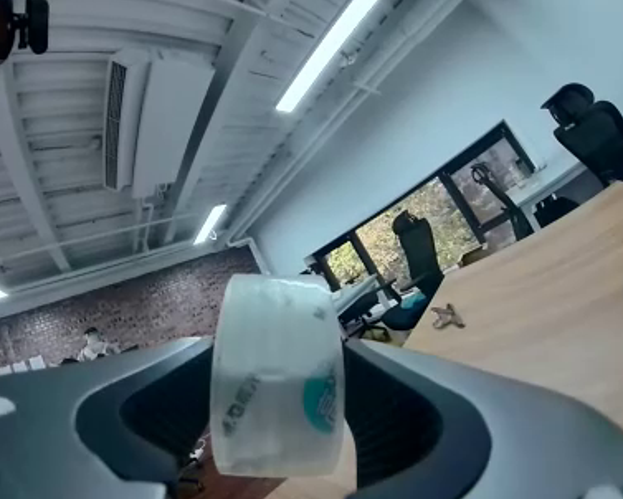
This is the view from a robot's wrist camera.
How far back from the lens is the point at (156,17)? It's roughly 102.4 cm from the lens.
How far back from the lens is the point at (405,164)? It's roughly 279.8 cm from the lens.
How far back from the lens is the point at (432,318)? It's roughly 76.1 cm from the lens.
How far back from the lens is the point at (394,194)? It's roughly 303.1 cm from the lens.
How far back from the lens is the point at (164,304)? It's roughly 376.3 cm from the lens.
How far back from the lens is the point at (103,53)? It's roughly 102.0 cm from the lens.
